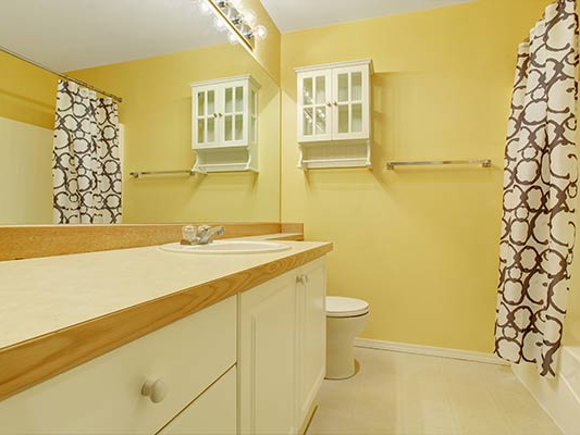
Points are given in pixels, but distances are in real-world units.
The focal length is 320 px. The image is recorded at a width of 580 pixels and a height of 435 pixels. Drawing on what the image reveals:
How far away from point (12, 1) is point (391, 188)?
2.06 meters

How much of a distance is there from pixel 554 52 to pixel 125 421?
2126mm

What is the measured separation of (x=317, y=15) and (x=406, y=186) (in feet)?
4.60

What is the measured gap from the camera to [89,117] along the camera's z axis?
104cm

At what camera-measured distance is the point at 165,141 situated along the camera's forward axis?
1.37m

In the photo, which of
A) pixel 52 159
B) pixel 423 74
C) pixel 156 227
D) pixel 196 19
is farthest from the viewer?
pixel 423 74

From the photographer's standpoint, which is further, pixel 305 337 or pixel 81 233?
pixel 305 337

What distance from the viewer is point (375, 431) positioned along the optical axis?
1.43 metres

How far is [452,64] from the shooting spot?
85.1 inches

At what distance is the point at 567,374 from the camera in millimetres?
1385

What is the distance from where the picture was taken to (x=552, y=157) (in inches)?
57.8

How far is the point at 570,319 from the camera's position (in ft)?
6.14

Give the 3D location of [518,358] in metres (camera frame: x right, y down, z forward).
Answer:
(1.18, 0.73, 1.63)

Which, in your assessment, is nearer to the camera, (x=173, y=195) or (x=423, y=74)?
(x=173, y=195)

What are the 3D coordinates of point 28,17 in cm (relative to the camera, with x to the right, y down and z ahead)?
(-67, -51, 85)

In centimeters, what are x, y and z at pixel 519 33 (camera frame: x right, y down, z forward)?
(148, -119, 204)

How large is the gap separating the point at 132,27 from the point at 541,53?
6.23 ft

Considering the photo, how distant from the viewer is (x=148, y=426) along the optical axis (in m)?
0.46

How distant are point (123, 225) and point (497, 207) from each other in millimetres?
2153

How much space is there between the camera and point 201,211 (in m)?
1.67

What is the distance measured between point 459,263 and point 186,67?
2008mm

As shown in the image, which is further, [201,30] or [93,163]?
[201,30]

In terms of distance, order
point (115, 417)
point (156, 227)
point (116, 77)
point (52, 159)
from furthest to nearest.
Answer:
point (156, 227), point (116, 77), point (52, 159), point (115, 417)
